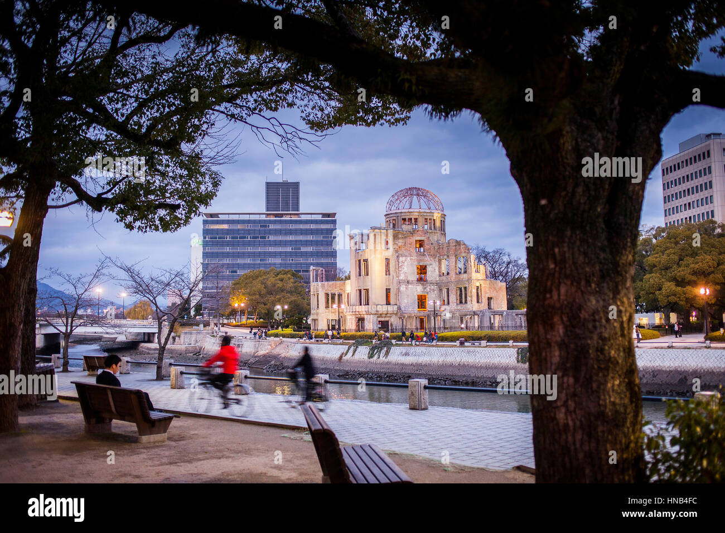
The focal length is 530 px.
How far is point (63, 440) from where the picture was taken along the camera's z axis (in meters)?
9.09

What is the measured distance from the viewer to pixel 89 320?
1390 inches

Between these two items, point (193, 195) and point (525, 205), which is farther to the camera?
point (193, 195)

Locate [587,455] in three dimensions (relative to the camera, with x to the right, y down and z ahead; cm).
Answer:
(170, 143, 402)

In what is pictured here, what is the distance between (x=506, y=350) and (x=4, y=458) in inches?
1251

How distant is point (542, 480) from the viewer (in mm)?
4172

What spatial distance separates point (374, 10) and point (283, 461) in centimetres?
700

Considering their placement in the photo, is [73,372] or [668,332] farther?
[668,332]

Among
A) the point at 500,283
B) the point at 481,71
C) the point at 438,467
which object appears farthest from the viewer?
the point at 500,283

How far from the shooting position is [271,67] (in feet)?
40.4

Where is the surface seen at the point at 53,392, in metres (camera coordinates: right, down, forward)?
(-8.24, 3.37, 14.18)

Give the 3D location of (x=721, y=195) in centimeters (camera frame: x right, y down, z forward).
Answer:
(5349, -1058, 7900)

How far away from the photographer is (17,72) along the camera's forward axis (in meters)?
10.0

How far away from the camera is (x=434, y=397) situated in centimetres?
2402

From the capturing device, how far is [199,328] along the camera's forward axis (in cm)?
7675

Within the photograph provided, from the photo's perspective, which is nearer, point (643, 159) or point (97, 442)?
point (643, 159)

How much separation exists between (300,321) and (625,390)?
7656 cm

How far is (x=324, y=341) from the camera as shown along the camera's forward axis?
1994 inches

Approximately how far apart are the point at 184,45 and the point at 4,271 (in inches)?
238

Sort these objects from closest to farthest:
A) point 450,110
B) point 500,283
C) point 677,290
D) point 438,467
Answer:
1. point 450,110
2. point 438,467
3. point 677,290
4. point 500,283

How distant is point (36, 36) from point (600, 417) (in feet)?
36.7

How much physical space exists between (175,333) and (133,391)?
56.8 meters

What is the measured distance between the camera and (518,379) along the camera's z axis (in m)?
32.5
